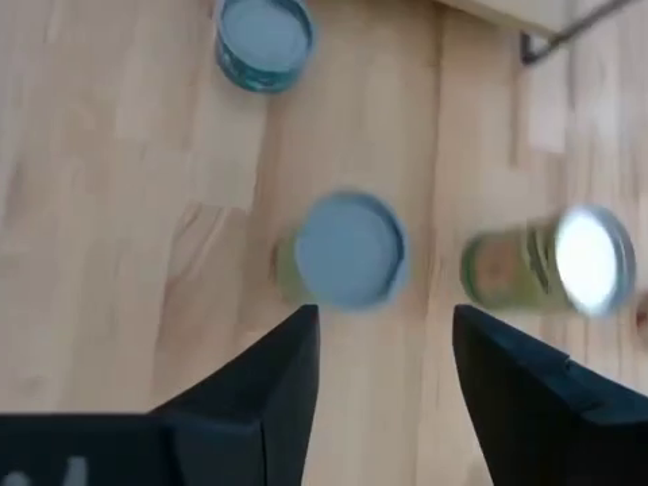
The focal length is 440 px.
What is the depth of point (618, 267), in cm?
27.5
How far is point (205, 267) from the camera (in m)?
0.282
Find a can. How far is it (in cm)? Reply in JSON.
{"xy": [552, 265], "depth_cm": 26.1}
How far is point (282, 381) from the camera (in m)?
0.069
